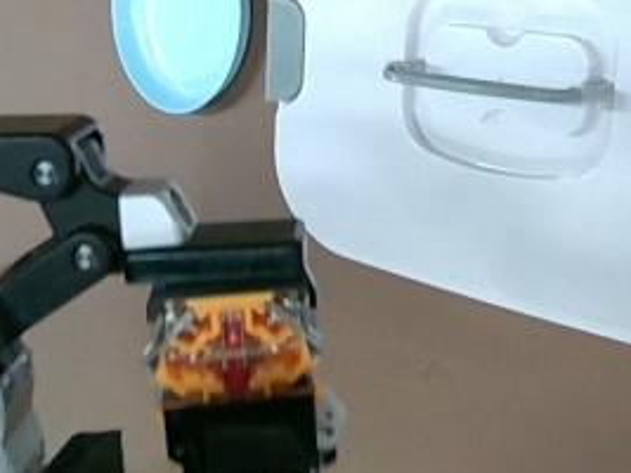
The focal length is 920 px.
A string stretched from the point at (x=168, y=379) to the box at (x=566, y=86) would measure 0.281 meters.
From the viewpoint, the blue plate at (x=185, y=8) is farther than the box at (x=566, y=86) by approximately 0.406 meters.
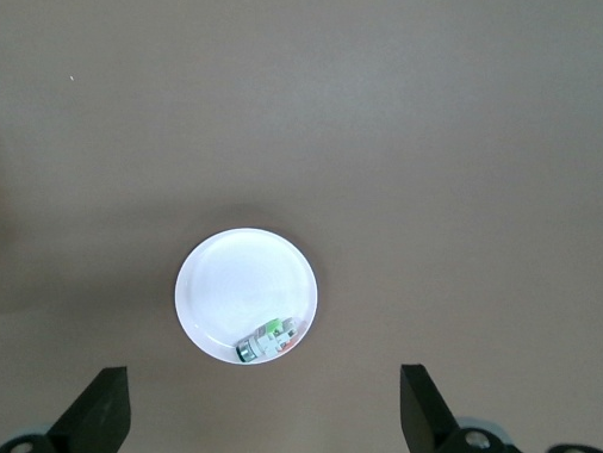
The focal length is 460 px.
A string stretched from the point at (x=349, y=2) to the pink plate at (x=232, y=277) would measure 0.375 meters.
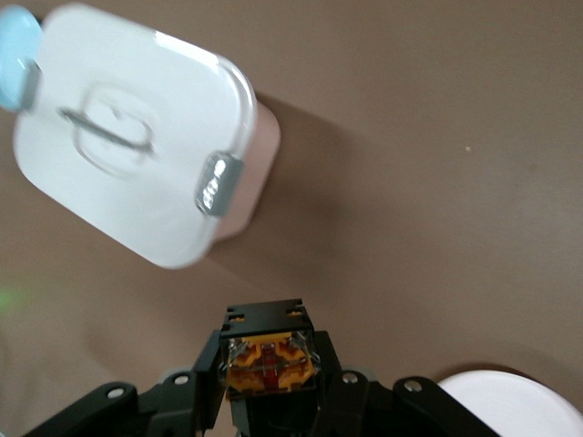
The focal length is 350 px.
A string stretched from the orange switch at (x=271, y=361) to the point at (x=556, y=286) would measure 0.399 meters.
